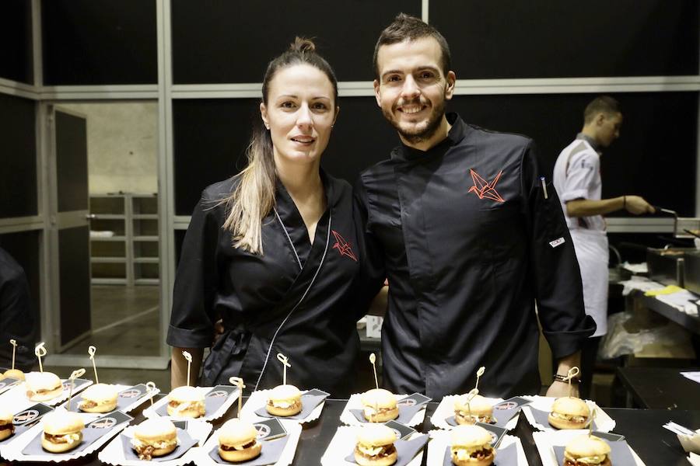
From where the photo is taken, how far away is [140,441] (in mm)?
1280

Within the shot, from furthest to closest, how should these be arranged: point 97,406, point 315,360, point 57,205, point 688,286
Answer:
point 57,205
point 688,286
point 315,360
point 97,406

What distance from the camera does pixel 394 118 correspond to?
1798mm

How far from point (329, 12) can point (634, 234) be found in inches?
101

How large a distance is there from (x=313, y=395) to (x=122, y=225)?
28.8ft

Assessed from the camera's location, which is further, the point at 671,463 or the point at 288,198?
the point at 288,198

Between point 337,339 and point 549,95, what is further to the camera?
point 549,95

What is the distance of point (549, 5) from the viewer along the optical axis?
13.3 feet

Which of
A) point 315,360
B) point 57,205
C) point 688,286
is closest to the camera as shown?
point 315,360

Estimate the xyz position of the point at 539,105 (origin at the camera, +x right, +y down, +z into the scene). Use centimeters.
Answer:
(127, -86, 413)

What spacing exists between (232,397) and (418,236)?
27.1 inches

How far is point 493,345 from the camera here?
5.71ft

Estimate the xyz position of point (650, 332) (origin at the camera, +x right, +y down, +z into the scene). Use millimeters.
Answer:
(1749, 577, 3590)

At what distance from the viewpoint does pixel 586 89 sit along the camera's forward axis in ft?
13.4

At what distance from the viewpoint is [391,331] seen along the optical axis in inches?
74.0

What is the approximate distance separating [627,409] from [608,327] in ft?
8.78

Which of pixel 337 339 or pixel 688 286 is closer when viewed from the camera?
pixel 337 339

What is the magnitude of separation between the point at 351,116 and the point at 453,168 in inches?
98.1

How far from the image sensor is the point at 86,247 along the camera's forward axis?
569 centimetres

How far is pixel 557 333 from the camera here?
1.75m

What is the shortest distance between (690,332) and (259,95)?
121 inches

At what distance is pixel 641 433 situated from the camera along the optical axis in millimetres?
1374

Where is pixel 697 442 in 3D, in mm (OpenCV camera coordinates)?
(710, 429, 1262)
